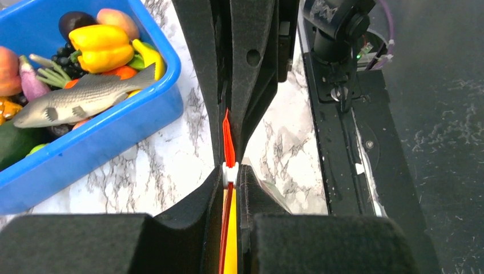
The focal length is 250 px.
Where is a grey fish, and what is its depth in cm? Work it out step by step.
Location: (66, 105)
Endpoints: (21, 127), (154, 65)
Size in the image = √((154 - 21)² + (127 - 65)²) = 147 px
Actual size ≈ 20.9 cm
Depth = focal length · actual size / size in the image = 250 · 20.9 / 147 = 35.5 cm
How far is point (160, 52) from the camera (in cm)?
34.4
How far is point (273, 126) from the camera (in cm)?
41.5
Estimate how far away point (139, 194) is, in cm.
39.7
